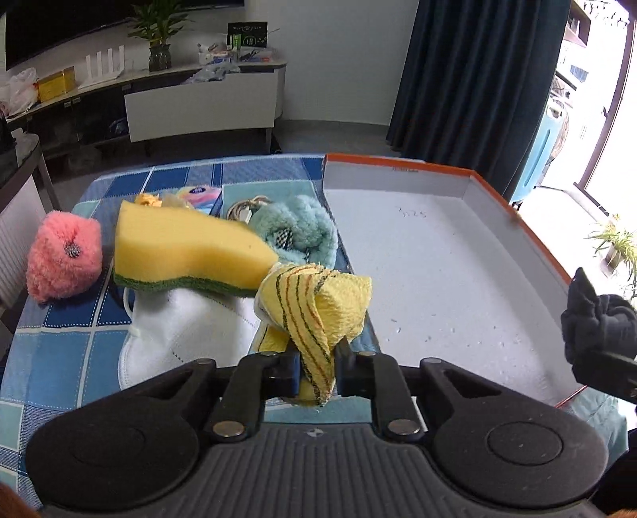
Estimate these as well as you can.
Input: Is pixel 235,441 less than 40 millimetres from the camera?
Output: no
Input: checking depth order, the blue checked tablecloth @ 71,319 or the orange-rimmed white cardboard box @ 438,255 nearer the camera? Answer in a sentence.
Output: The closer one is the blue checked tablecloth.
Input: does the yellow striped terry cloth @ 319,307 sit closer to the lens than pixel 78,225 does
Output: yes
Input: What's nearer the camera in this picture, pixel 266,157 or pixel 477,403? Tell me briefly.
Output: Pixel 477,403.
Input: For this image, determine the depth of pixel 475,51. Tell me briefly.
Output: About 791 millimetres from the camera.
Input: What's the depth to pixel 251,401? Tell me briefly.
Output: Approximately 72 millimetres.
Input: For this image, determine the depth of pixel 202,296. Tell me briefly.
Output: 178 millimetres from the camera.
